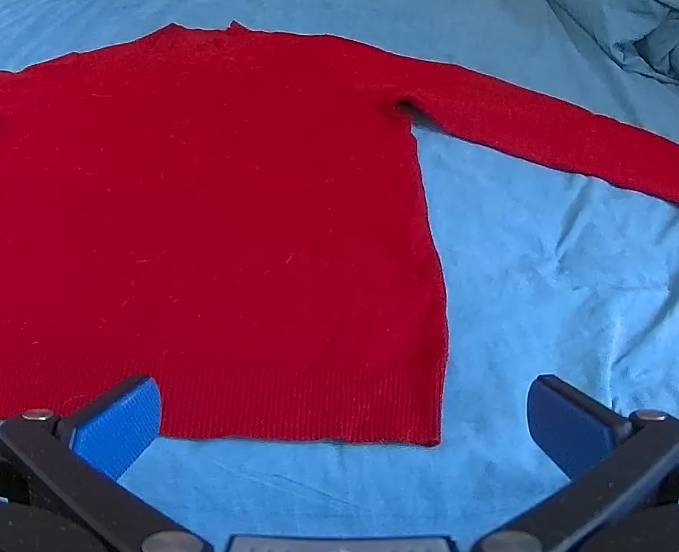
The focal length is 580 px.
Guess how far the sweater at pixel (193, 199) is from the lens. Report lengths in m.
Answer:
Roughly 0.471 m from the viewpoint.
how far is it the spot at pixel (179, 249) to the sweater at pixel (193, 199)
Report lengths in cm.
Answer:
Close to 6.0 cm.
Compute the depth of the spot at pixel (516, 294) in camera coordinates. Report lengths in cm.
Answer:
Its depth is about 42.8 cm.
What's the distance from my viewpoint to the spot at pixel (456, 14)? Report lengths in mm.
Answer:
847 mm from the camera.
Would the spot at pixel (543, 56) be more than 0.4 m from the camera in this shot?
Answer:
Yes
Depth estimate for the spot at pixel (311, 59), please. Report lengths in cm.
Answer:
That's 65.9 cm.
